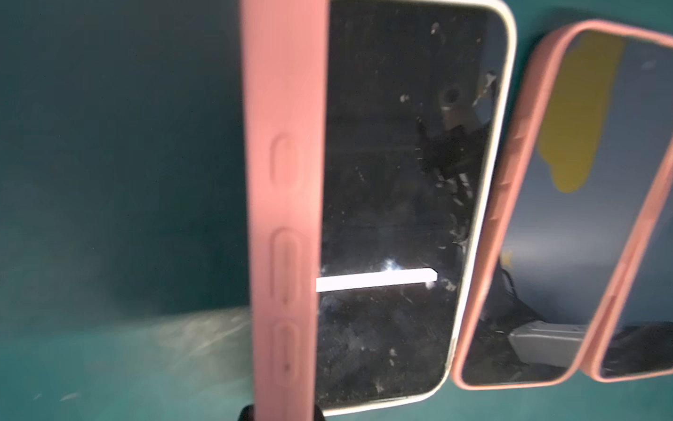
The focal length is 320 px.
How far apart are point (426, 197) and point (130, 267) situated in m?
0.113

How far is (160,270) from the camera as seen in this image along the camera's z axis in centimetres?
10.8

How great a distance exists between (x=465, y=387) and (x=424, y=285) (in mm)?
69

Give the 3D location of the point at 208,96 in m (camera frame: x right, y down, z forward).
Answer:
(-0.043, -0.035, 0.100)

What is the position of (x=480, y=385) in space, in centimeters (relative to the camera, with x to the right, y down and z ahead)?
(7.2, 8.4, 17.1)

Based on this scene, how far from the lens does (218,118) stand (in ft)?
0.337

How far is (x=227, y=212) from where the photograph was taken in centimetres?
11.1

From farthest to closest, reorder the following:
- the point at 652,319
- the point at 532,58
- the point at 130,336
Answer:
the point at 652,319
the point at 532,58
the point at 130,336

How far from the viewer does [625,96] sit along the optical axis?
0.492ft

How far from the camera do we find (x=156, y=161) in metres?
0.099

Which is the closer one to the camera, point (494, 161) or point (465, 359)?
point (494, 161)

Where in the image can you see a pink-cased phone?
(283,198)

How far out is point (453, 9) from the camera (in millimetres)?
112

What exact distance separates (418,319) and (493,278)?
0.128 ft

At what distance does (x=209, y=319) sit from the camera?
12.0cm

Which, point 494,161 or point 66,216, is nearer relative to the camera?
point 66,216

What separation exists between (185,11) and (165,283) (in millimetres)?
86

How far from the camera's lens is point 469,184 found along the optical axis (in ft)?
0.430
